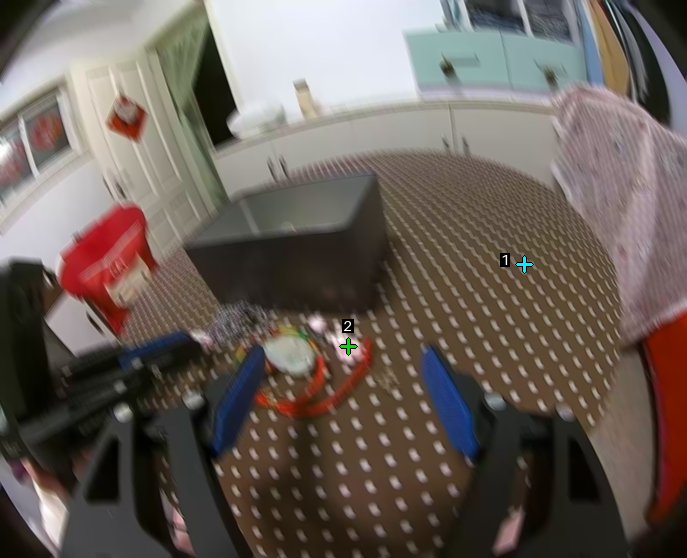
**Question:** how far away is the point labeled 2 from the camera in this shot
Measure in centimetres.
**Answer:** roughly 16cm

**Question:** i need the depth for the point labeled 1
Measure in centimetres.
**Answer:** roughly 17cm

